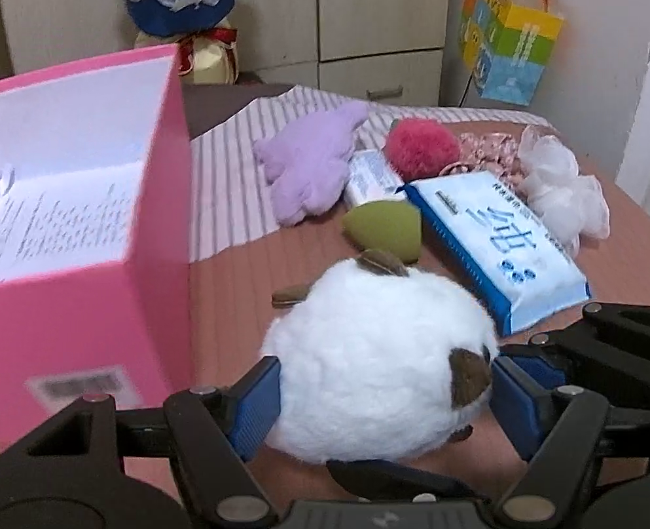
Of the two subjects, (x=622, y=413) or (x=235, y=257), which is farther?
(x=235, y=257)

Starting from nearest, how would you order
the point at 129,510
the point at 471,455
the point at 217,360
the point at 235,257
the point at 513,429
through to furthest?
the point at 129,510, the point at 513,429, the point at 471,455, the point at 217,360, the point at 235,257

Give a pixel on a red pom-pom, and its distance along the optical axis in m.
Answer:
(420, 147), 0.346 m

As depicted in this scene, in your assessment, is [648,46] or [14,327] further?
[648,46]

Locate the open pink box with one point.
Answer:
(50, 268)

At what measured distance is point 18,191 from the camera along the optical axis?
0.392 m

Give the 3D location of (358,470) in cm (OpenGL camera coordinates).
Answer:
(0.9, -6.2, -13.8)

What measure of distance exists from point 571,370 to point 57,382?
0.206m

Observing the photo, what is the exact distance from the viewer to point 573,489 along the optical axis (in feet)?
0.199

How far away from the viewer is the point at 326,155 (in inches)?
13.74

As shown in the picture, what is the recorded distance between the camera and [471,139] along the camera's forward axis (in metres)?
0.375

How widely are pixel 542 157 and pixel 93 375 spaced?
0.984 feet

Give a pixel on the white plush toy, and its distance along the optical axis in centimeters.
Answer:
(378, 354), 13.5 centimeters

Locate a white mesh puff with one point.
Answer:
(564, 189)

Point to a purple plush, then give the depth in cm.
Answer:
(312, 163), 34.5 cm

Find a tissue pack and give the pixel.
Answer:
[499,248]

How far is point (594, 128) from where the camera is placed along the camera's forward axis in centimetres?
70.7

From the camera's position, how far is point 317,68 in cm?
108.1

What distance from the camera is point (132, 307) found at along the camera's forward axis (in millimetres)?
166

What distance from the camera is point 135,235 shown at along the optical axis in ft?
0.559

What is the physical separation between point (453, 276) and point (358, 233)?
0.067 m

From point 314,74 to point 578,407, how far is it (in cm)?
110.8

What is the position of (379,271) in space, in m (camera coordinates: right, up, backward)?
(0.017, -0.002, -0.154)
